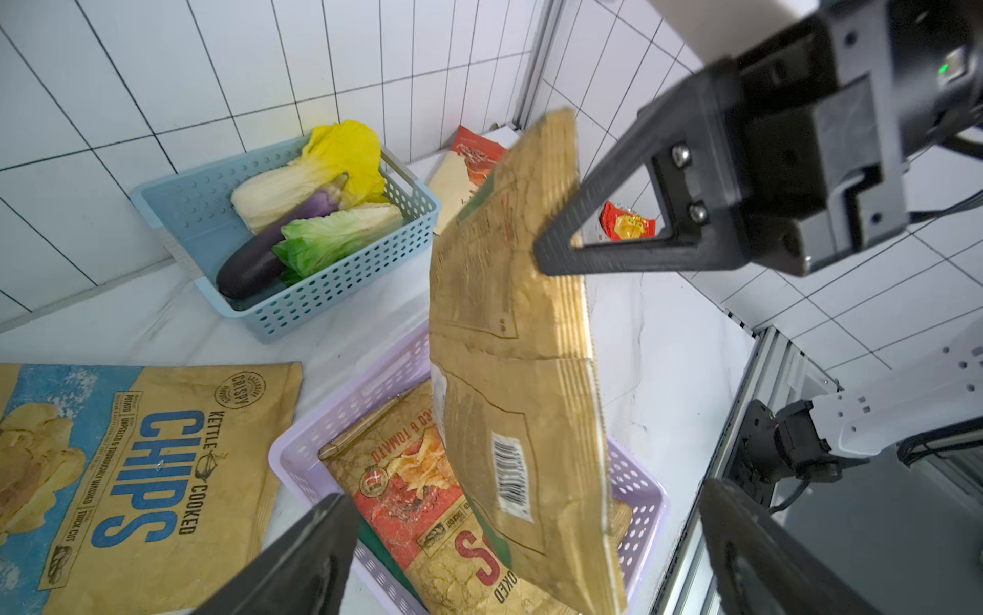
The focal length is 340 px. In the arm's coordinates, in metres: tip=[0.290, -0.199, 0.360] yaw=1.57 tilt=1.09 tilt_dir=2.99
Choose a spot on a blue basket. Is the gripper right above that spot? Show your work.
Blue basket: at (341, 287)
Going straight down, the gripper lands at: (422, 546)
Gap right in the picture ≈ -0.140 m
Gap up in the picture ≈ 0.270 m
Picture right, in the arm's axes = (cos(yaw), sin(yaw)) = (cos(1.57), sin(1.57)) = (0.001, 1.000)
Picture up, in the arm's axes = (-sin(yaw), cos(yaw)) = (-1.000, 0.001)
Move = gap right × picture right + gap up × picture up = -0.140 × (0.001, 1.000) + 0.270 × (-1.000, 0.001) = (-0.270, -0.140) m
New position = tip + move = (0.290, -0.199) + (-0.270, -0.140) = (0.020, -0.339) m
Length of the move = √((-0.270)² + (-0.140)²) = 0.304 m
Lined up (within 0.02 m)? 0.304 ≥ 0.02, so no
